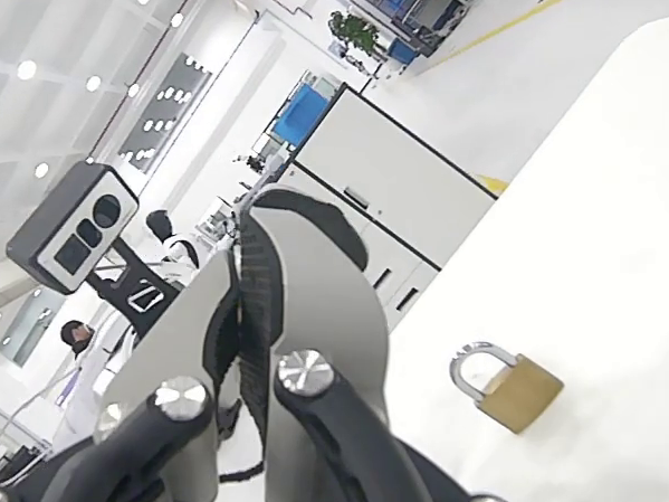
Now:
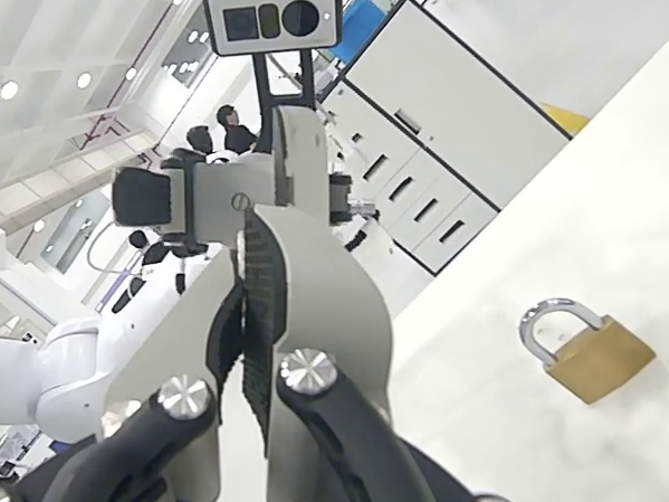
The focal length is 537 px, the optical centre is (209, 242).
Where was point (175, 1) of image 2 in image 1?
[130, 93]
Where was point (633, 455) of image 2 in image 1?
[555, 472]
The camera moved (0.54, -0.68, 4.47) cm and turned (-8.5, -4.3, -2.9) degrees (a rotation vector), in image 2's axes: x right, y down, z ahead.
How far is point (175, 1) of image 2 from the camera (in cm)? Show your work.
Match in image 1: (130, 93)
Lens distortion: small
With the camera's turn undone = (130, 93) rotated by (8.5, 4.3, 2.9) degrees = (178, 1)
Shift in x = 178 - 175 = 3 px, too small to triangulate
Estimated depth ~ 628.2 cm
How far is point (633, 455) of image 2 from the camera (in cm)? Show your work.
Match in image 1: (555, 472)
Lens distortion: too large to triangulate
Estimated depth ~ 24.0 cm
